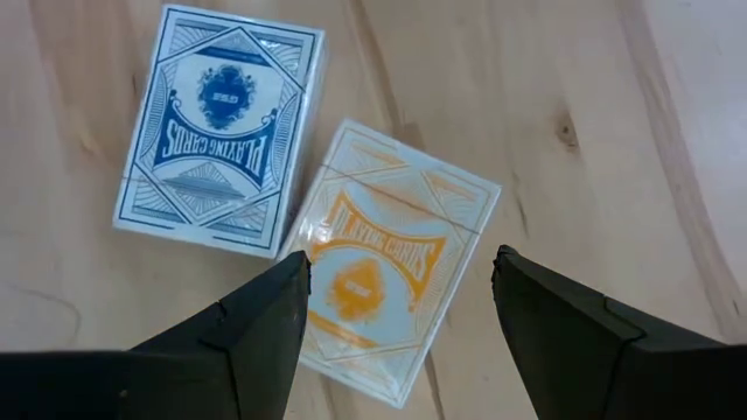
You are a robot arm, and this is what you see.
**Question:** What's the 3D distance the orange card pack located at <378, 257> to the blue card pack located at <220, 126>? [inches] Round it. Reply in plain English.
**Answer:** Going straight from the orange card pack located at <378, 257> to the blue card pack located at <220, 126> covers 3 inches.

